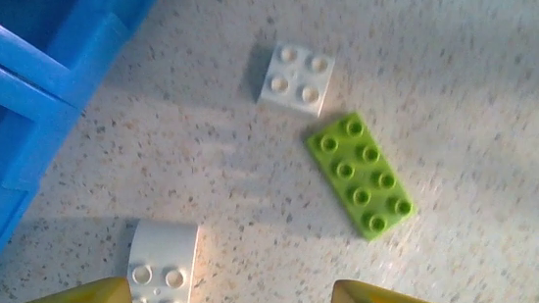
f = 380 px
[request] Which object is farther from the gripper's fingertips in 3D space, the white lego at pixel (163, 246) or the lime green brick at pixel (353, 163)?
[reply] the lime green brick
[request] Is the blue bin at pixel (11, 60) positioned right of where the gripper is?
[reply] no
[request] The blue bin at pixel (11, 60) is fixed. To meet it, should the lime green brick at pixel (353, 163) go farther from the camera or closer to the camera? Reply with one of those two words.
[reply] closer
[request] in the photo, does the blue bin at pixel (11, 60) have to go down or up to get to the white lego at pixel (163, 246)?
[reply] down
